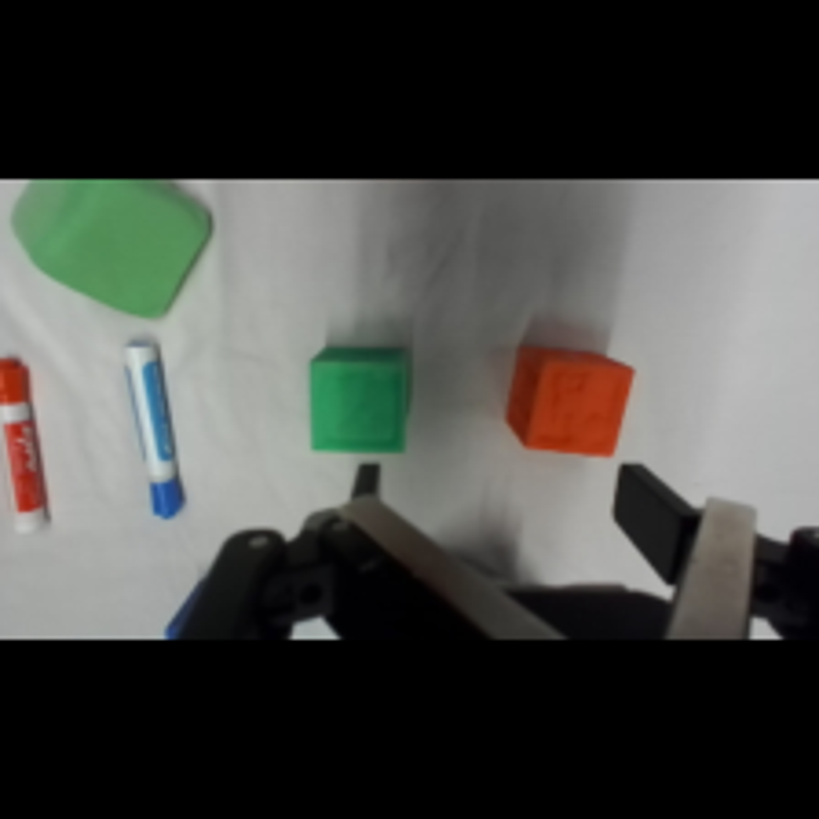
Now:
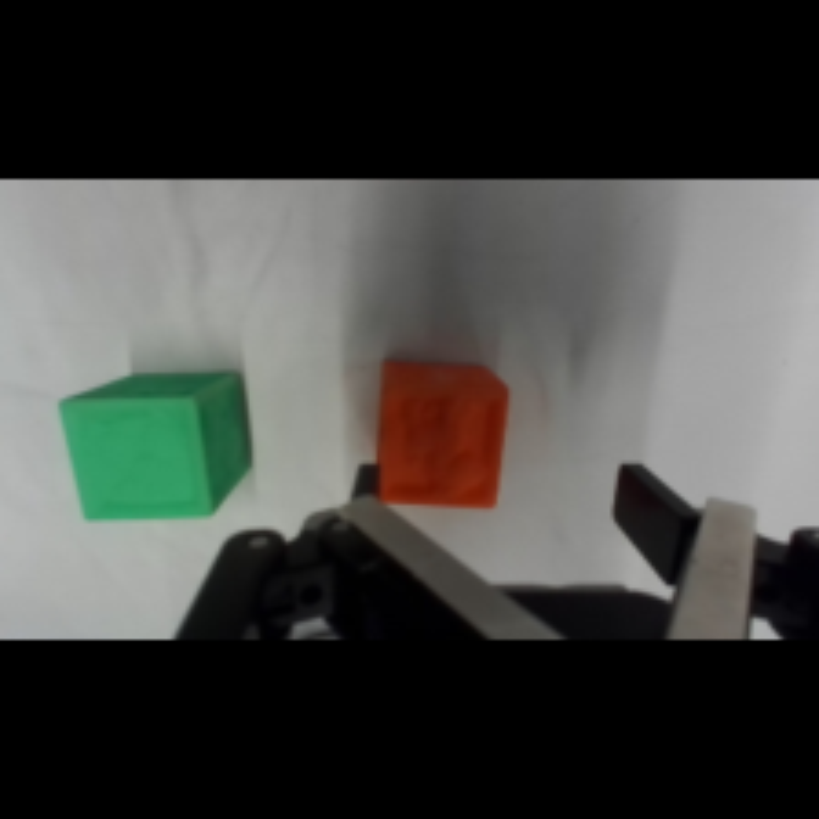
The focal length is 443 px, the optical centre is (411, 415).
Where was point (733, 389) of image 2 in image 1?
[784, 381]
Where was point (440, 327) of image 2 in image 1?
[565, 321]
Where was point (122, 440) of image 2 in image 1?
[349, 392]
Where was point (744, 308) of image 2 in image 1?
[799, 319]
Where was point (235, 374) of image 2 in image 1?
[406, 350]
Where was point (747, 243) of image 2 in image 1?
[806, 269]
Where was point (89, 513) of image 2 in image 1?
[315, 445]
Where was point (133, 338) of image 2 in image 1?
[332, 318]
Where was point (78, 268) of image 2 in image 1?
[300, 263]
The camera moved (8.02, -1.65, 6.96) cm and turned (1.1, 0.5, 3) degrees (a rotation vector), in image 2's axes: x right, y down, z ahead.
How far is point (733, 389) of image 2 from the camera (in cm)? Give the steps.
In image 1: (784, 381)
Lens distortion: small
Corrected for the turn = (784, 381) rotated by (-1.1, -0.5, -3) degrees = (775, 371)
Shift in x = 775 - 733 = 42 px
Pixels from centre = 775 - 411 = 364 px
Depth = (focal length × move right - pixels from centre × move ahead) / shift = (443 × 8.02 - 364 × 6.96) / 42 = (3552.86 - 2533.44) / 42 = 1019.42 / 42 = 24.3 cm
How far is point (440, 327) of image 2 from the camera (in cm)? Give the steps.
In image 1: (565, 321)
Lens distortion: small
Corrected for the turn = (565, 321) rotated by (-1.1, -0.5, -3) degrees = (555, 322)
Shift in x = 555 - 440 = 115 px
Pixels from centre = 555 - 411 = 144 px
Depth = (focal length × move right - pixels from centre × move ahead) / shift = (443 × 8.02 - 144 × 6.96) / 115 = (3552.86 - 1002.24) / 115 = 2550.62 / 115 = 22.2 cm
